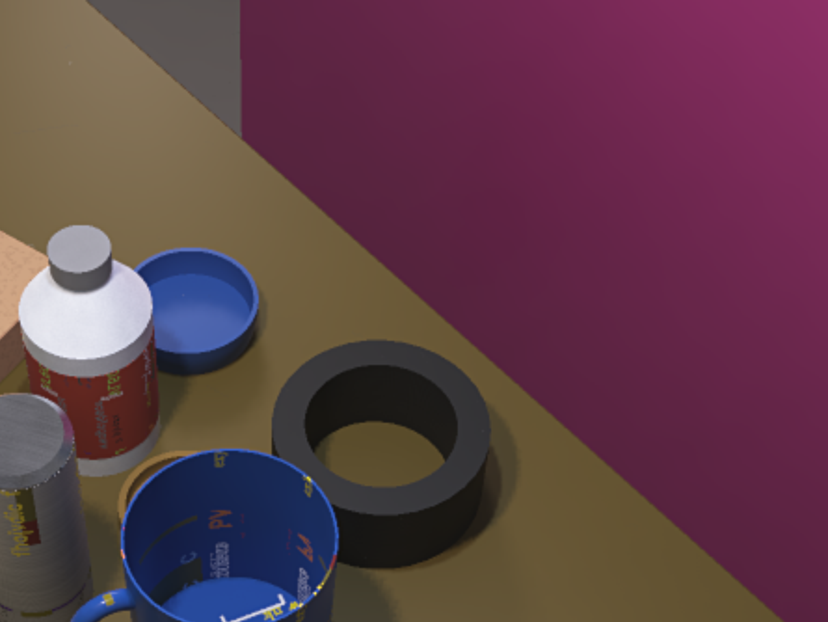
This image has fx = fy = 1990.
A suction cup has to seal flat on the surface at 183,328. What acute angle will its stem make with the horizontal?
Roughly 90 degrees
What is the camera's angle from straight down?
Roughly 40 degrees
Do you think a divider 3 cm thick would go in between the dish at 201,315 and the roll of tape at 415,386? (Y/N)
Y
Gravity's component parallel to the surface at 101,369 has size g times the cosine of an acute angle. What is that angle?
Roughly 0 degrees
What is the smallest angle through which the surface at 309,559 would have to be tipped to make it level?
Roughly 89 degrees
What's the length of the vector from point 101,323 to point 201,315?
Roughly 15 cm
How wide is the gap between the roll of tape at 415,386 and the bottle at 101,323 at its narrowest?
Roughly 6 cm
